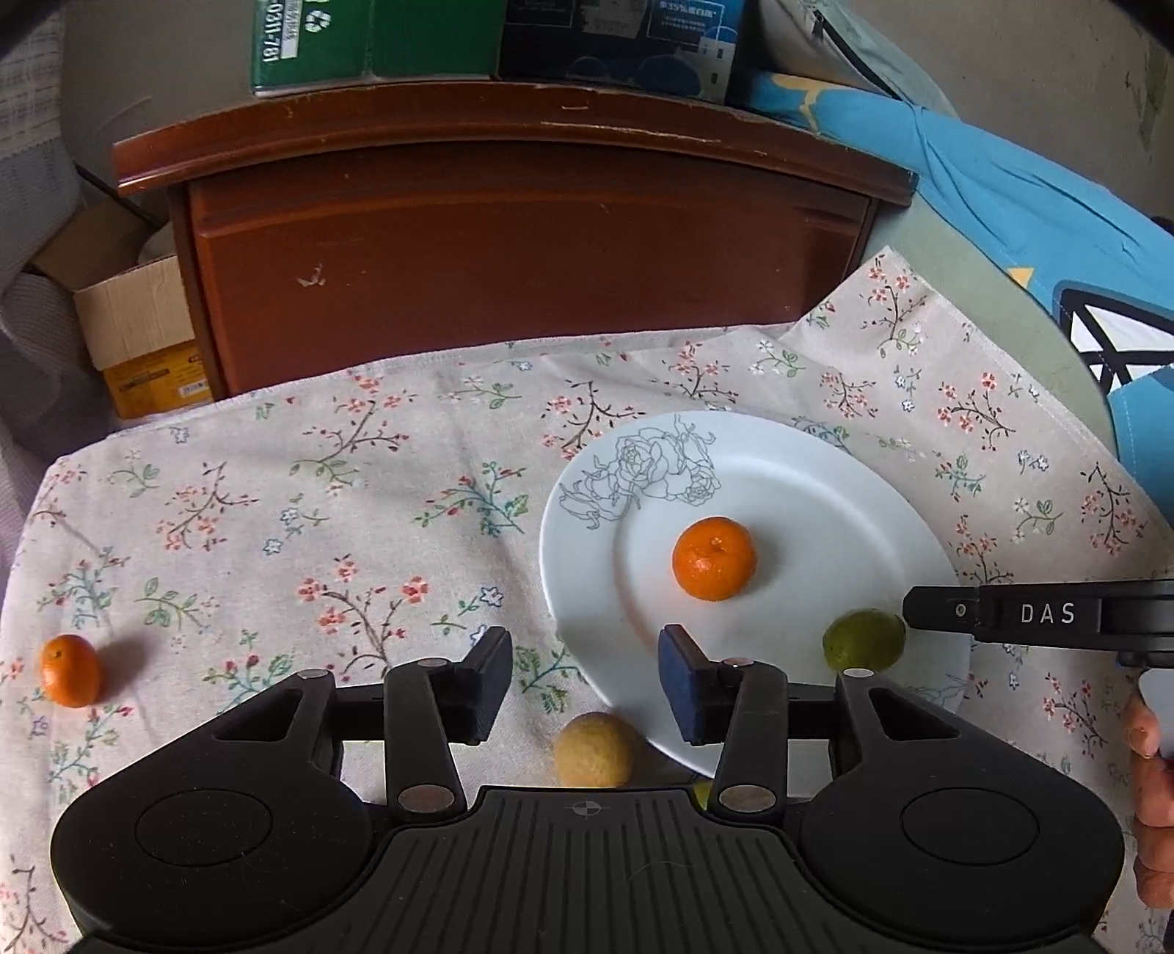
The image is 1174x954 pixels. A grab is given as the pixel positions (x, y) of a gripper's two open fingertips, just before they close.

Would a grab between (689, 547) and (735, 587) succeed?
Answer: No

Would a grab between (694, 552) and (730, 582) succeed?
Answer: No

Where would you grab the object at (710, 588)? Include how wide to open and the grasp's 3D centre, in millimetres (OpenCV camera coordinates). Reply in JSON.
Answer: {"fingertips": [[648, 544], [765, 602]], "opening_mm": 55, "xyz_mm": [49, 27, 222]}

